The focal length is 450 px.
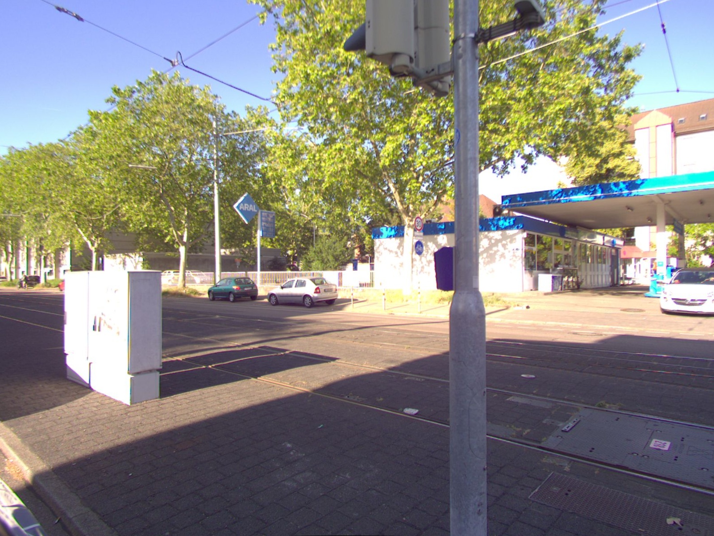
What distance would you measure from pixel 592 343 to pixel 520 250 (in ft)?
48.7

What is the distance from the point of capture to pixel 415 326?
12.2 m

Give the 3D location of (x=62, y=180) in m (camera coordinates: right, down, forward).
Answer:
(-26.61, -7.66, 39.69)

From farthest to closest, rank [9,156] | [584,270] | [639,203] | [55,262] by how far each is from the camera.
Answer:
[55,262] → [9,156] → [584,270] → [639,203]

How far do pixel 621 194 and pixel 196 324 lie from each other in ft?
60.5

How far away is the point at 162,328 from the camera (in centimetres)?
492

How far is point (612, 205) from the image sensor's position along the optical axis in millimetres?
22953

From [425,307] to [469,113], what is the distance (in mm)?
17599

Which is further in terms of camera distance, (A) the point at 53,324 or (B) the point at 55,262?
(B) the point at 55,262

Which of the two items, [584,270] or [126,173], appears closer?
[126,173]

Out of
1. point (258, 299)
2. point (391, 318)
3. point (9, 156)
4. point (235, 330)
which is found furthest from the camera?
point (9, 156)

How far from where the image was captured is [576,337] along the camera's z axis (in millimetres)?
10053

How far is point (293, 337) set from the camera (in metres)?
9.59

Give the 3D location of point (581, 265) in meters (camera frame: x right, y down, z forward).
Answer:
(15.75, -0.15, 31.59)

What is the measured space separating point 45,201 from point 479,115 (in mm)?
48286

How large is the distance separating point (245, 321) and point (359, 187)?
1166 centimetres

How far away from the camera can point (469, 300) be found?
1926cm

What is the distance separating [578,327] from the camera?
1298 cm

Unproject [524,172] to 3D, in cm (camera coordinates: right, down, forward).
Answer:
(772, -429, 2073)

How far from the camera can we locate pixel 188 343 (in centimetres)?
890

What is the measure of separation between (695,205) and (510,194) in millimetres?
9519

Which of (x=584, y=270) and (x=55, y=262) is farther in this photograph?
(x=55, y=262)

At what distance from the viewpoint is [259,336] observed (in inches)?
386
